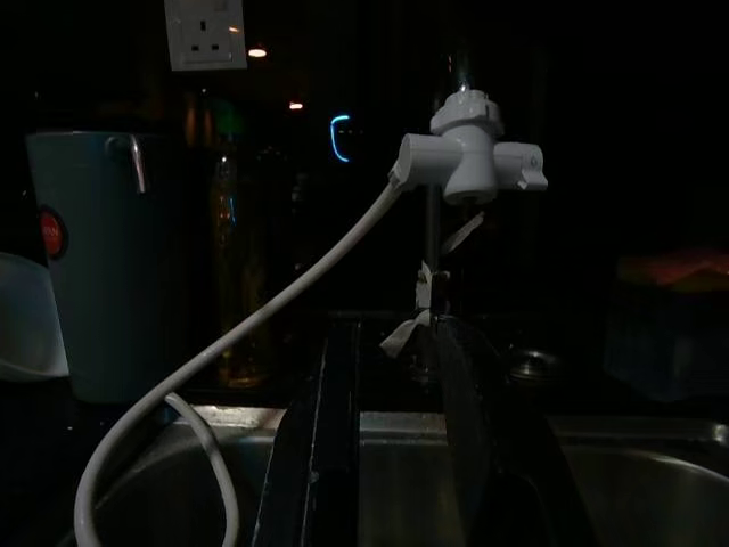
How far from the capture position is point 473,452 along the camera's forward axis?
0.074 m

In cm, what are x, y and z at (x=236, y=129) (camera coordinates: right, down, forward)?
(-12.6, -13.0, 43.5)

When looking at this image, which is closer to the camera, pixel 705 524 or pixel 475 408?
pixel 475 408

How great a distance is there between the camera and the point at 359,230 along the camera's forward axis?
349 millimetres

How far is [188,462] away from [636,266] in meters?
0.454

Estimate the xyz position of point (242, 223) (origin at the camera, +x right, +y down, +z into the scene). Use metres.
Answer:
(-0.118, -0.039, 0.428)

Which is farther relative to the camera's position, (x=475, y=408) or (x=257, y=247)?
(x=257, y=247)

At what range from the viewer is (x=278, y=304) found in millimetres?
385

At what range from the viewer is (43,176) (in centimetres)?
37.3

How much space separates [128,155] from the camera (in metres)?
0.377

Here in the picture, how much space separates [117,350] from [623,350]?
48.2 centimetres

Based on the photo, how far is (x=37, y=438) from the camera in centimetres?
36.4

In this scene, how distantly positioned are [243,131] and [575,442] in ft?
1.375

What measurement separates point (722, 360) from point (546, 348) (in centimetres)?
15.4

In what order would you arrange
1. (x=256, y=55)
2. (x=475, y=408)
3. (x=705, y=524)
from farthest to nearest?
(x=256, y=55)
(x=705, y=524)
(x=475, y=408)

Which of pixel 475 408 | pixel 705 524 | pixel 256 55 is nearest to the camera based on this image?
pixel 475 408

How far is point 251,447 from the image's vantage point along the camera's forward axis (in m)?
0.415

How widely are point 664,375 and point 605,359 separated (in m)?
0.057

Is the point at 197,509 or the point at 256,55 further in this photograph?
the point at 256,55

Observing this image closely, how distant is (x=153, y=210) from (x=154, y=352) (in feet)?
0.432

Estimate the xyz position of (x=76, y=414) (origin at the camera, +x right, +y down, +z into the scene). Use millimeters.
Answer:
(-259, 132, 401)

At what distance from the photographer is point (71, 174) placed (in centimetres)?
36.9

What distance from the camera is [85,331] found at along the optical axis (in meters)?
0.400
